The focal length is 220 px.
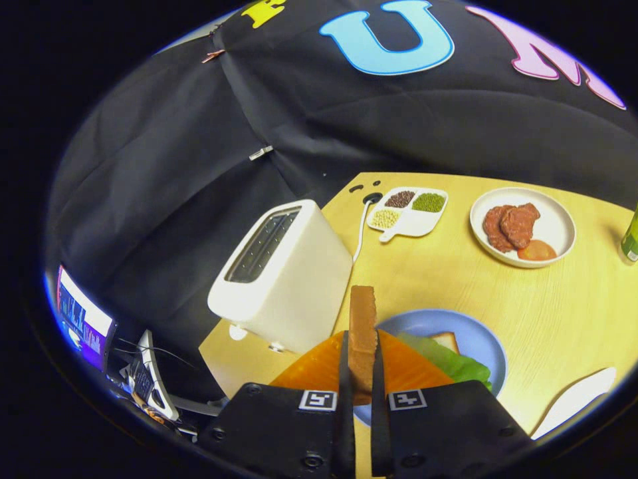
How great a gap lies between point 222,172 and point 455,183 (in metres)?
0.795

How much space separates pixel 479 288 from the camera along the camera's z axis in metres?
0.237

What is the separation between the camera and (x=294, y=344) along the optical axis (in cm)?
24.6

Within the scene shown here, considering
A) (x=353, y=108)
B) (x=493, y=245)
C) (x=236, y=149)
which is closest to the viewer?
(x=493, y=245)

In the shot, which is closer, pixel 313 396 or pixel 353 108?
pixel 313 396

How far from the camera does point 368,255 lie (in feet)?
1.290

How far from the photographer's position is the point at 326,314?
28.7 cm

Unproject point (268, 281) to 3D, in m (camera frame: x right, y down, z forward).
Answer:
(-0.054, 0.049, 0.218)

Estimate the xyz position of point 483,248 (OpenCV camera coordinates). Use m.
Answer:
(0.264, 0.014, 0.281)

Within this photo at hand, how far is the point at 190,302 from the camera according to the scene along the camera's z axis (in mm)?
755

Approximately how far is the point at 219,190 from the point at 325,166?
16.90 inches

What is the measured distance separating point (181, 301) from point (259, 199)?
0.586 metres

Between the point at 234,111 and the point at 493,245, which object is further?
the point at 234,111

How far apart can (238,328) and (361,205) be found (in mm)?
436

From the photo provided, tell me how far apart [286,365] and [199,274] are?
0.649m

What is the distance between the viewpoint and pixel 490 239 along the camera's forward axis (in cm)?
27.1

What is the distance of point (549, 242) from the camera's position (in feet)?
0.666

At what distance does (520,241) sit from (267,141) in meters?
0.941

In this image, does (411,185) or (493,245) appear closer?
(493,245)

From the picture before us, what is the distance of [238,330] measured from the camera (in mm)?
222

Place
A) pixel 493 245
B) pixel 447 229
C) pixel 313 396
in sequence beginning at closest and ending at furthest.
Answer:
pixel 313 396, pixel 493 245, pixel 447 229

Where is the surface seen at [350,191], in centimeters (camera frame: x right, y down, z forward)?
(8.9, -16.1, 62.3)

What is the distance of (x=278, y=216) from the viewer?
13.44 inches
